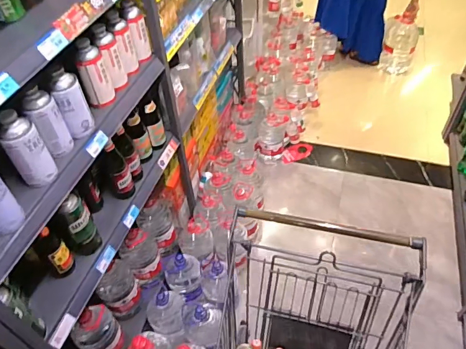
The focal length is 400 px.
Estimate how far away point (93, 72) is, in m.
1.048
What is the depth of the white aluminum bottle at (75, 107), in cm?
100.1
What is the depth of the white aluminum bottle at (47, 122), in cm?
95.6
